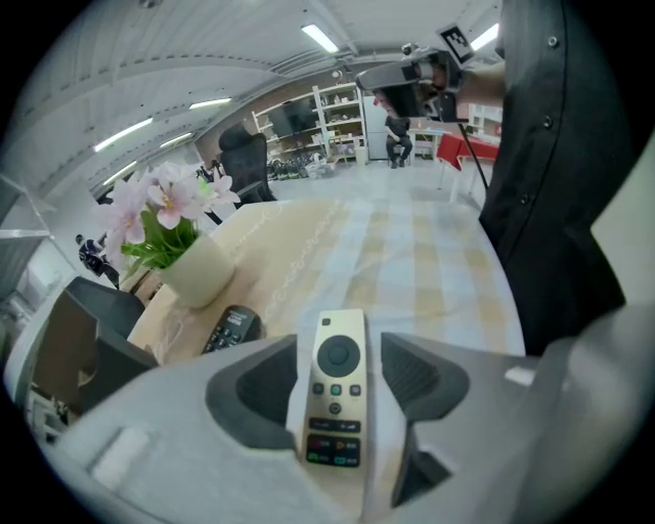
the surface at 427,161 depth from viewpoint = 3197 mm
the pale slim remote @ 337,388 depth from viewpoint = 91 mm
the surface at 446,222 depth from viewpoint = 223 mm
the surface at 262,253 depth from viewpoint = 246 mm
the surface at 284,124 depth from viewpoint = 3234 mm
